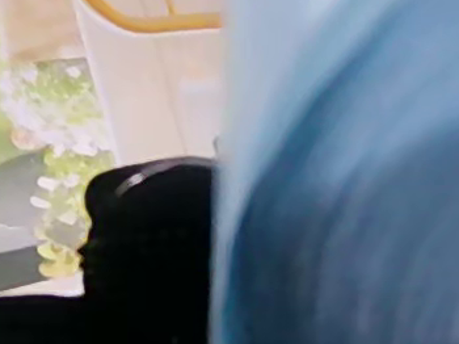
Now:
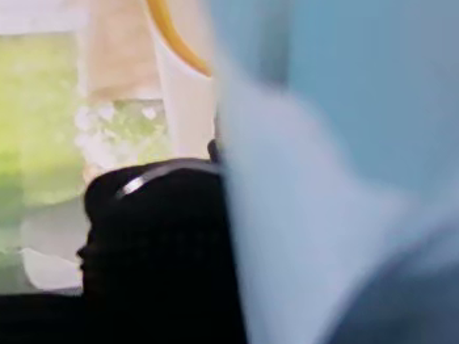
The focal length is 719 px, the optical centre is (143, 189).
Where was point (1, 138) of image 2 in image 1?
out of view
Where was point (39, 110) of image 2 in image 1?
out of view
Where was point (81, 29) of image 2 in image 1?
out of view
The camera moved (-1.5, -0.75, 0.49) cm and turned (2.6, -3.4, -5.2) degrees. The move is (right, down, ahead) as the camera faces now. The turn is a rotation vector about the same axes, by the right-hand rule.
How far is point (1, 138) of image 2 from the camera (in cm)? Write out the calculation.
Same point in image 1: out of view, so can't triangulate
Estimated depth ≈ 40.8 cm
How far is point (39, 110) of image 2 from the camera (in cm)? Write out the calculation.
Same point in image 1: out of view, so can't triangulate
Estimated depth ≈ 41.9 cm
